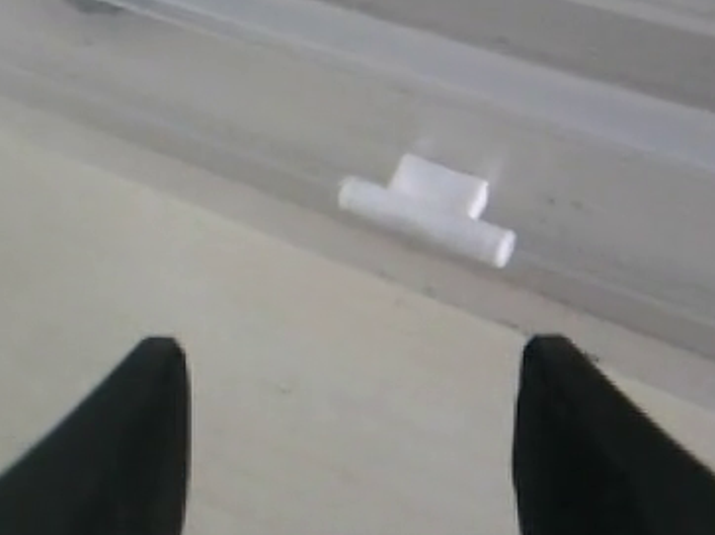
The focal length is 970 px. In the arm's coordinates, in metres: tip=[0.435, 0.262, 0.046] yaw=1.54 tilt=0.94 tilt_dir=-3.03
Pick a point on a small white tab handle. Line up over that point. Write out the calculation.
Small white tab handle: at (431, 204)
Going straight down, the gripper lands at: (411, 507)
Offset right in the image: about 0.008 m
Offset up in the image: about 0.039 m
Image right, in the arm's axes = (cos(yaw), sin(yaw)) = (cos(1.54), sin(1.54)) = (0.031, 1.000)
Image up, in the arm's axes = (-sin(yaw), cos(yaw)) = (-1.000, 0.031)
Move = offset right * image right + offset up * image up = 0.008 * (0.031, 1.000) + 0.039 * (-1.000, 0.031) = (-0.039, 0.009) m
Goal = tip + move = (0.435, 0.262) + (-0.039, 0.009) = (0.396, 0.271) m
Distance to move = sqrt((-0.039)^2 + 0.009^2) = 0.040 m
Already lined up (within 0.02 m)? 0.040 >= 0.02, so no
